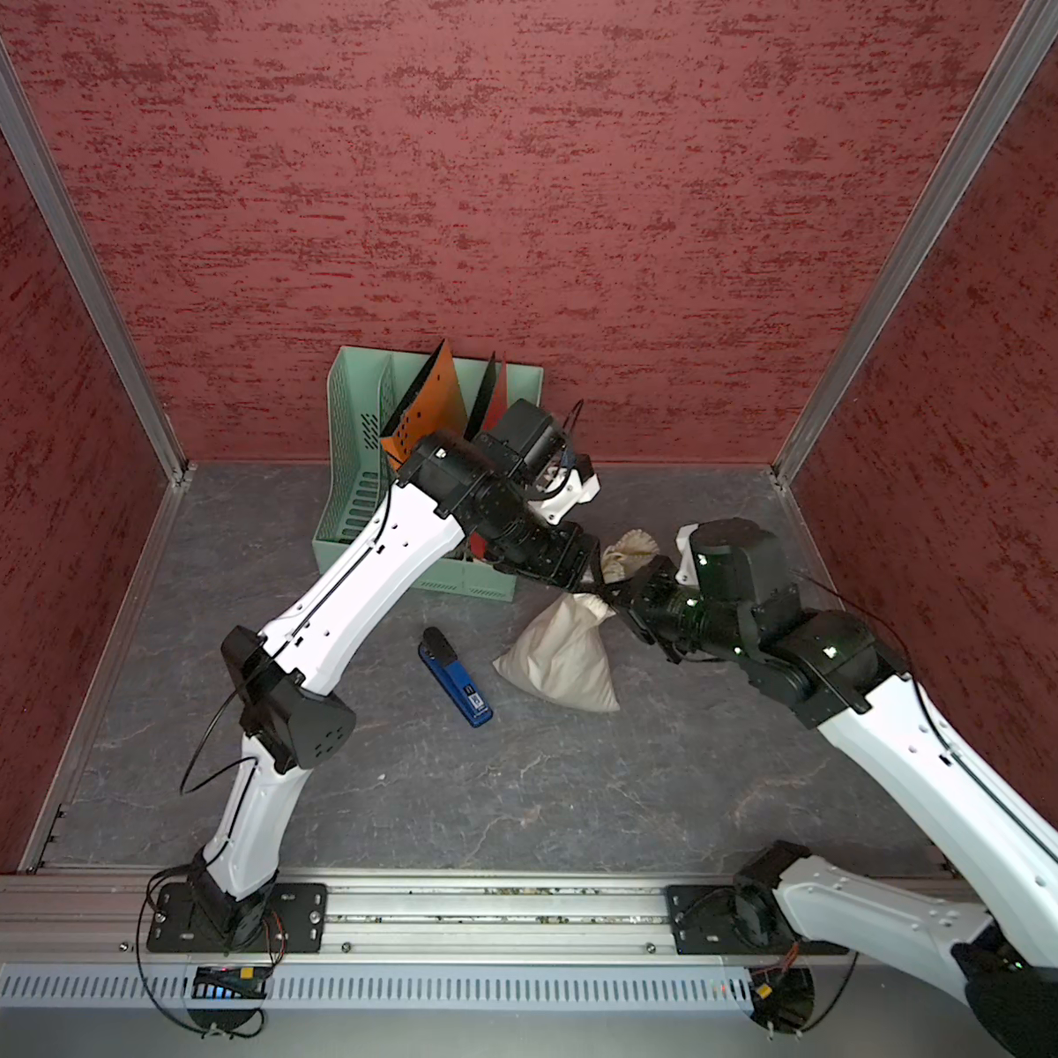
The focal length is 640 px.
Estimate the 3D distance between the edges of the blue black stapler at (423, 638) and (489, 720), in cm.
15.3
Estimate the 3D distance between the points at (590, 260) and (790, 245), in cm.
28.9
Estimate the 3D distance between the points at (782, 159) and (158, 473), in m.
1.140
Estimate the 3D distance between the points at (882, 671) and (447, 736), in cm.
57.1
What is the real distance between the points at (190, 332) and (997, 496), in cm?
117.1
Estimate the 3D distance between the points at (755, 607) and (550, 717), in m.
0.470
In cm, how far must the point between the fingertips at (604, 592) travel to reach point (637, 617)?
10.2
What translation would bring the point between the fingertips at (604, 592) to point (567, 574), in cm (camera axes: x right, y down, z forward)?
-5.7, -2.6, -8.2
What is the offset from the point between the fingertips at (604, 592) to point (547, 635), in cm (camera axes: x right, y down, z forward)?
-5.3, 6.1, 7.1
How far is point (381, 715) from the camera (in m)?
0.920
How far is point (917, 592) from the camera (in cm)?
93.0
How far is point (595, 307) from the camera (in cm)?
100.5
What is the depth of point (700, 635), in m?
0.576
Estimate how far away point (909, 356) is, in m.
0.949
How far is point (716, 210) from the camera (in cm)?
88.8
